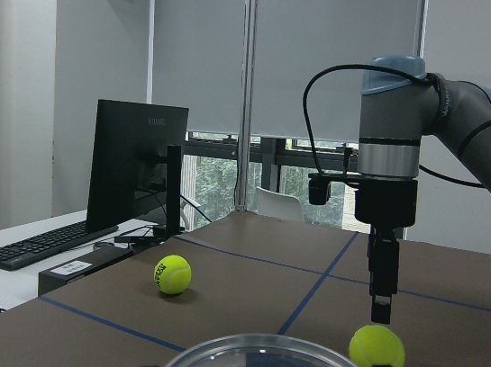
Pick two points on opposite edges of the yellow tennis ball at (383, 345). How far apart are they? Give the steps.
True span: about 6.6 cm
Opposite edges: (349, 345), (403, 345)
Apparent span = 403 - 349 = 54 px
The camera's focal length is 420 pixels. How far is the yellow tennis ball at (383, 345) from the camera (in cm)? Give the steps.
Distance = focal length * true span / apparent span = 420 * 6.6 / 54 = 51.3 cm
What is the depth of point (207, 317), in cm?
67.8
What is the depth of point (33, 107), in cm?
230.3
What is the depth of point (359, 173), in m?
0.538
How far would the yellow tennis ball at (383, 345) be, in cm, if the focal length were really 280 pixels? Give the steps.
Distance = focal length * true span / apparent span = 280 * 6.6 / 54 = 34.2 cm
